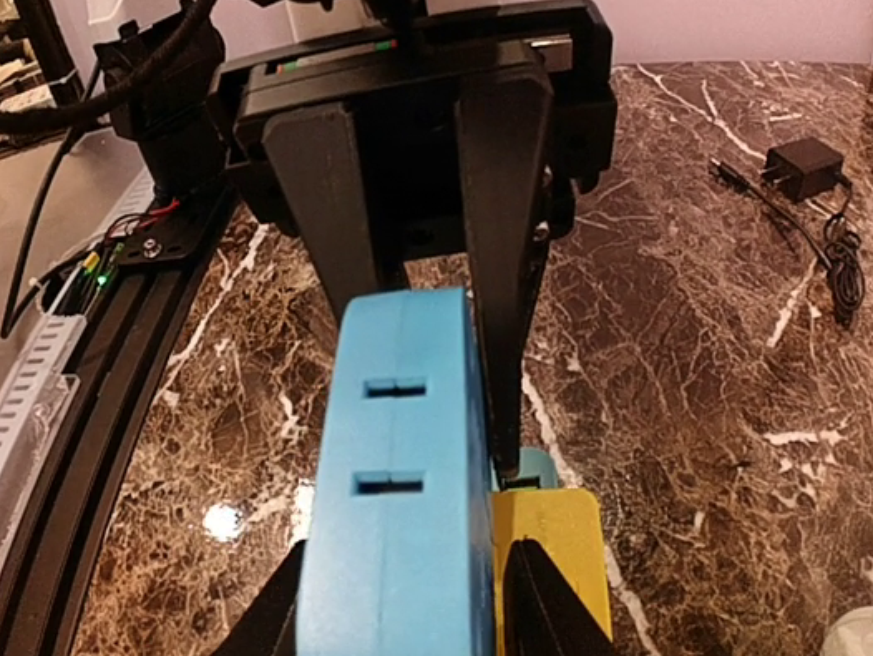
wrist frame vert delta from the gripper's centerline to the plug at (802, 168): 2.0 centimetres up
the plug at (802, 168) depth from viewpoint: 30.4 centimetres
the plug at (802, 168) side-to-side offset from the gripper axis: 24.7 centimetres to the right
